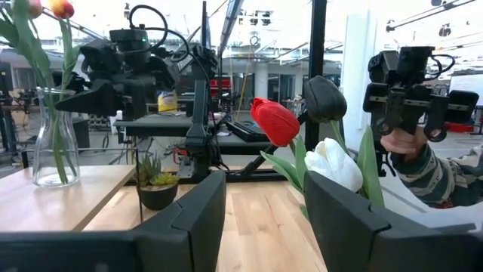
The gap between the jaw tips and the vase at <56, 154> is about 38.2 cm.
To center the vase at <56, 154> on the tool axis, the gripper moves 28.9 cm to the left and 9.0 cm down.
